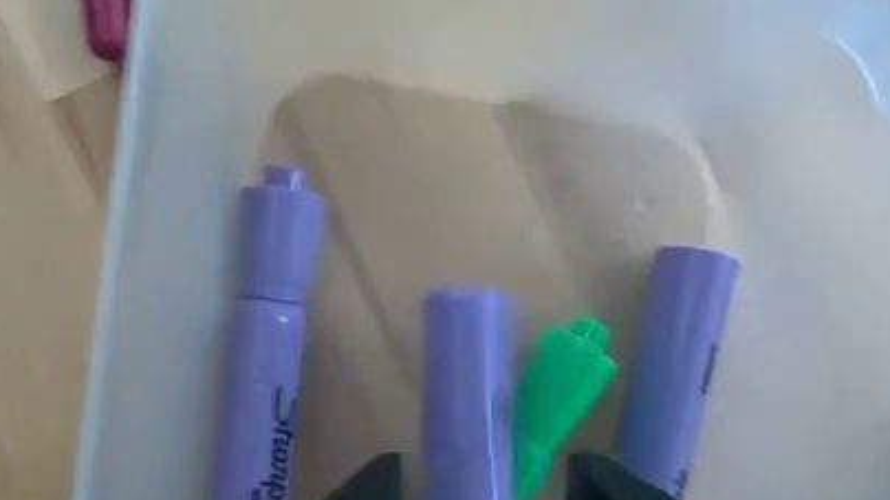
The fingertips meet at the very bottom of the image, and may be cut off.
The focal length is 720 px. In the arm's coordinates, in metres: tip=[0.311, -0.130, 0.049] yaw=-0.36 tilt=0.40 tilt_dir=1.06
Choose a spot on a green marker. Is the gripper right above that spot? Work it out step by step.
Green marker: at (571, 371)
Going straight down, the gripper lands at: (457, 446)
Error right in the picture ~ 0.022 m
Error up in the picture ~ 0.017 m
Picture right, in the arm's axes = (cos(yaw), sin(yaw)) = (cos(-0.36), sin(-0.36)) = (0.936, -0.352)
Picture up, in the arm's axes = (-sin(yaw), cos(yaw)) = (0.352, 0.936)
Move = error right * picture right + error up * picture up = 0.022 * (0.936, -0.352) + 0.017 * (0.352, 0.936) = (0.027, 0.008) m
Goal = tip + move = (0.311, -0.130) + (0.027, 0.008) = (0.338, -0.122) m
Distance to move = sqrt(0.027**2 + 0.008**2) = 0.028 m
Lined up (within 0.02 m)? 0.028 >= 0.02, so no
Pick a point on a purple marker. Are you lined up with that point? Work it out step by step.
Purple marker: at (283, 210)
Going straight down, the gripper lands at: (457, 446)
Error right in the picture ~ -0.038 m
Error up in the picture ~ 0.050 m
Picture right, in the arm's axes = (cos(yaw), sin(yaw)) = (cos(-0.36), sin(-0.36)) = (0.936, -0.352)
Picture up, in the arm's axes = (-sin(yaw), cos(yaw)) = (0.352, 0.936)
Move = error right * picture right + error up * picture up = -0.038 * (0.936, -0.352) + 0.050 * (0.352, 0.936) = (-0.018, 0.060) m
Goal = tip + move = (0.311, -0.130) + (-0.018, 0.060) = (0.293, -0.070) m
Distance to move = sqrt((-0.018)**2 + 0.060**2) = 0.063 m
Lined up (within 0.02 m)? 0.063 >= 0.02, so no
